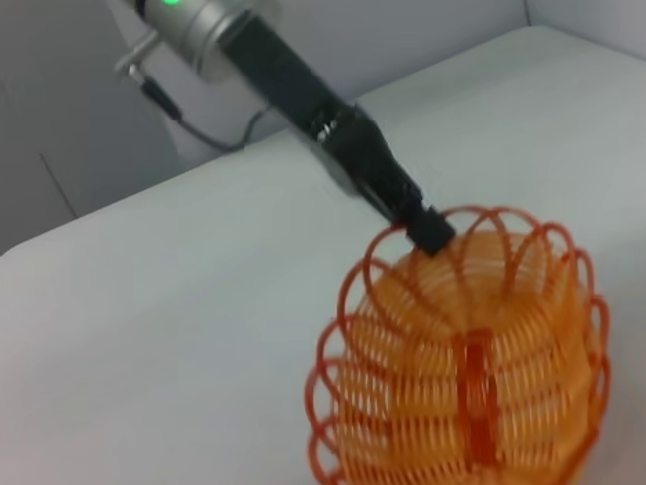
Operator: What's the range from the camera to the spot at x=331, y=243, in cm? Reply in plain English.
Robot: The z-distance from the camera to the spot at x=331, y=243 is 67 centimeters.
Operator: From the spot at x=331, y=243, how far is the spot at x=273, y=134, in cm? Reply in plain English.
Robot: Taking depth into account, the spot at x=331, y=243 and the spot at x=273, y=134 are 27 centimeters apart.
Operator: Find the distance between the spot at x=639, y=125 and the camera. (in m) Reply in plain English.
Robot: Looking through the camera, the spot at x=639, y=125 is about 0.66 meters away.
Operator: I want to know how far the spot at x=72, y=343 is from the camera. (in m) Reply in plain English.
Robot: From where the picture was taken, the spot at x=72, y=343 is about 0.67 meters away.
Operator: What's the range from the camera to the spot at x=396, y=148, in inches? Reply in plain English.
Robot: The distance between the lens and the spot at x=396, y=148 is 31 inches.
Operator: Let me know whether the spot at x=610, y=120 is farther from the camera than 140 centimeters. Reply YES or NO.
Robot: NO
